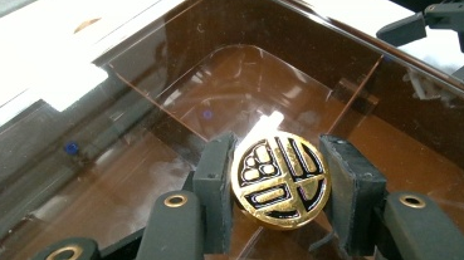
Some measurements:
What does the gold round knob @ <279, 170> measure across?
~3 cm

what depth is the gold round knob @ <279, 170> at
~9 cm

